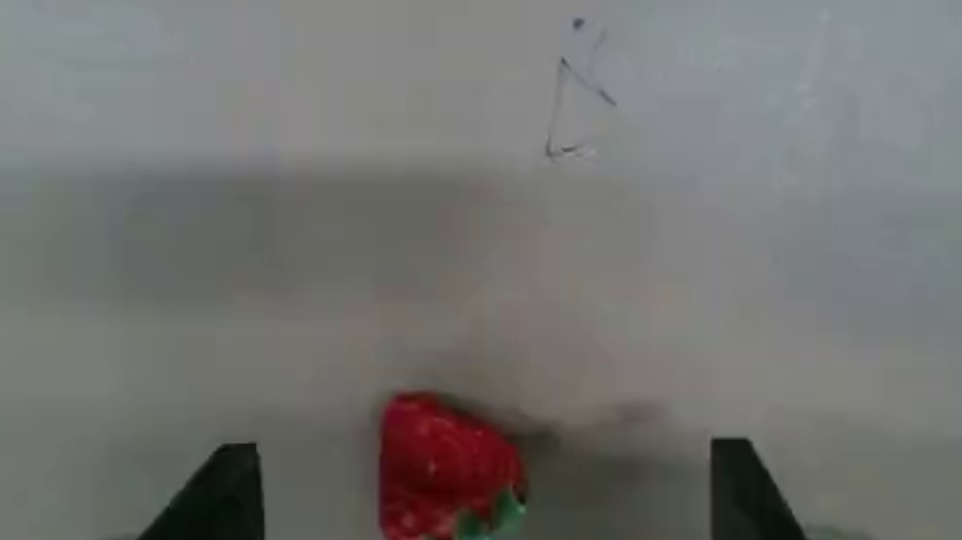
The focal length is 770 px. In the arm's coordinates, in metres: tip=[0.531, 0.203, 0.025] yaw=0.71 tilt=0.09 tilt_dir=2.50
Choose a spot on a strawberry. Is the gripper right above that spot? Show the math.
Strawberry: pixel (448, 477)
Spot straight below the gripper: (494, 438)
Error right in the picture ≈ -0.009 m
Error up in the picture ≈ -0.006 m
Picture right, in the arm's axes = (cos(yaw), sin(yaw)) = (cos(0.71), sin(0.71)) = (0.758, 0.652)
Picture up, in the arm's axes = (-sin(yaw), cos(yaw)) = (-0.652, 0.758)
Move = error right * picture right + error up * picture up = -0.009 * (0.758, 0.652) + (-0.006) * (-0.652, 0.758) = (-0.003, -0.010) m
New position = tip + move = (0.531, 0.203) + (-0.003, -0.010) = (0.528, 0.193) m
Distance to move = sqrt((-0.003)^2 + (-0.010)^2) = 0.010 m
Lined up (within 0.02 m)? 0.010 < 0.02, so yes
